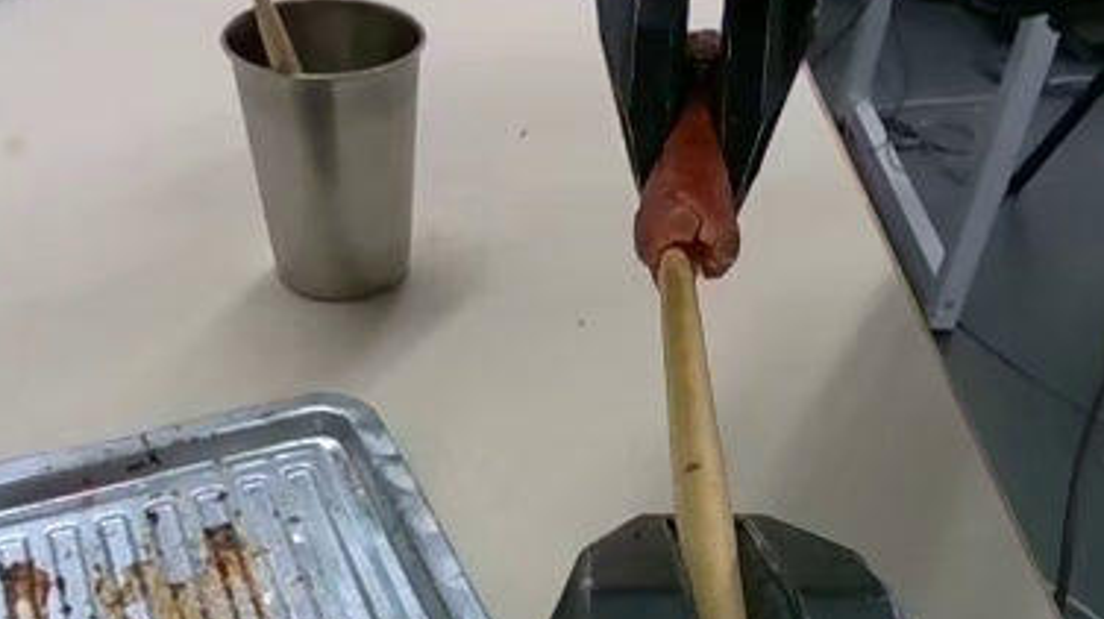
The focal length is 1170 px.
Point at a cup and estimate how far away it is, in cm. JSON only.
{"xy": [333, 127], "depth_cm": 36.0}
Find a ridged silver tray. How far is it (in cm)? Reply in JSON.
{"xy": [253, 561], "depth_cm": 30.1}
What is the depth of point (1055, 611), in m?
0.321
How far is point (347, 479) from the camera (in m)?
0.327
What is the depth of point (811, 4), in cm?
18.0
